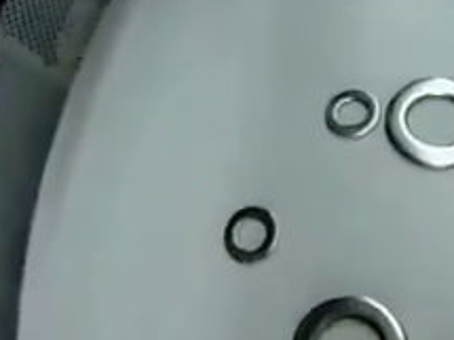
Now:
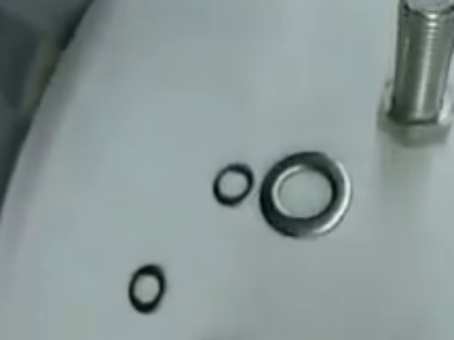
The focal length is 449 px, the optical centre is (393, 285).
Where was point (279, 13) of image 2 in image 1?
out of view
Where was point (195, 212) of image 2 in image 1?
[306, 144]
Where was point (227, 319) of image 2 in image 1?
[358, 262]
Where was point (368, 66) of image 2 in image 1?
out of view
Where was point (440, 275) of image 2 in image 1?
out of view
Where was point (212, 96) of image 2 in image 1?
[307, 25]
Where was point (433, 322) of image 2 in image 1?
out of view
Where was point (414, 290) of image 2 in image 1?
out of view
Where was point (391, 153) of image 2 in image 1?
out of view
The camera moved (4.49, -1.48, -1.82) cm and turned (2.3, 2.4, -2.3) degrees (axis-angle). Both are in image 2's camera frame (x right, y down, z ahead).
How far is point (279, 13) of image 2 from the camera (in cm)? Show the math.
Match in image 1: out of view, so can't triangulate
Depth: about 19.1 cm
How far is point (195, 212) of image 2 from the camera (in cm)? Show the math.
Match in image 1: (306, 144)
Lens distortion: too large to triangulate
Depth: about 16.7 cm
